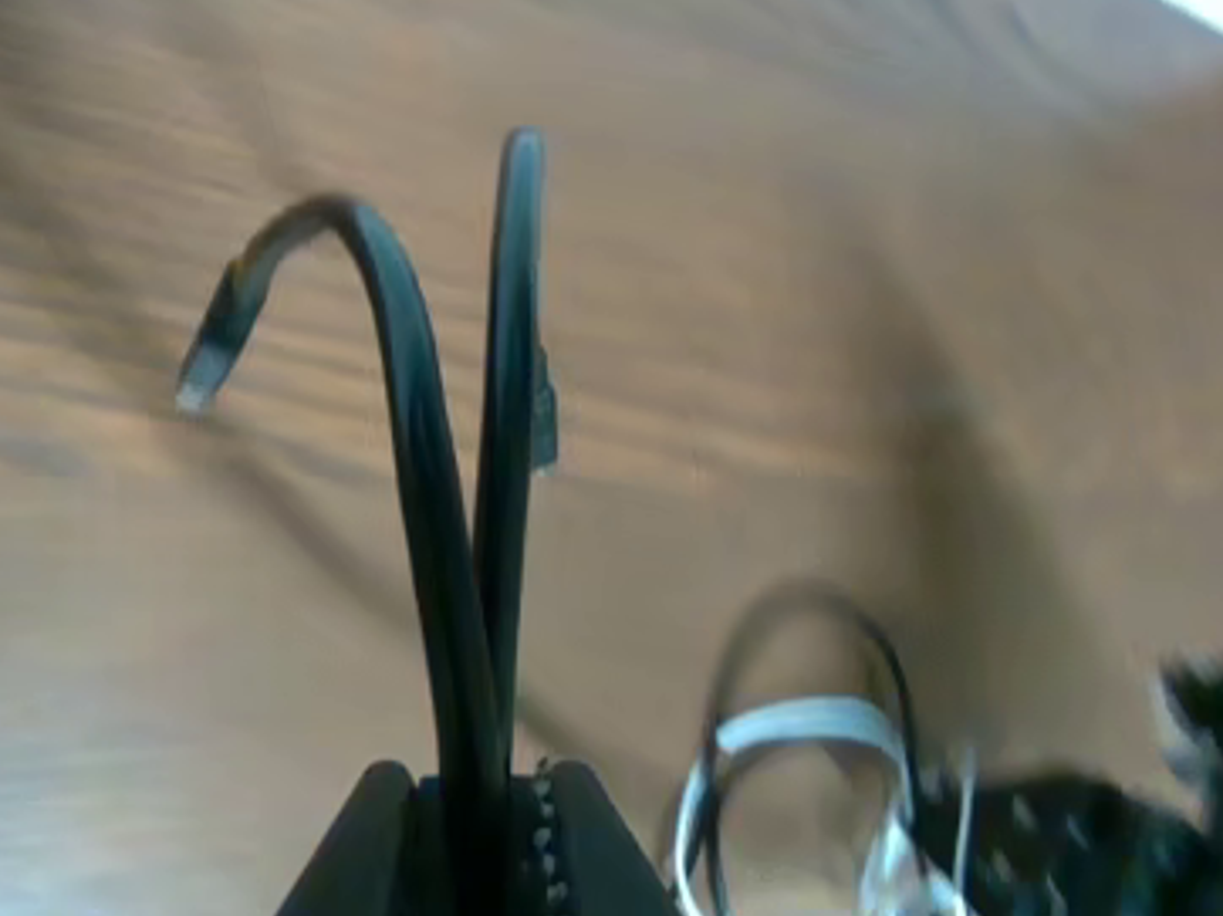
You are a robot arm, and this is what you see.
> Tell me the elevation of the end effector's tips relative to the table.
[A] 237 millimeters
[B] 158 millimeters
A
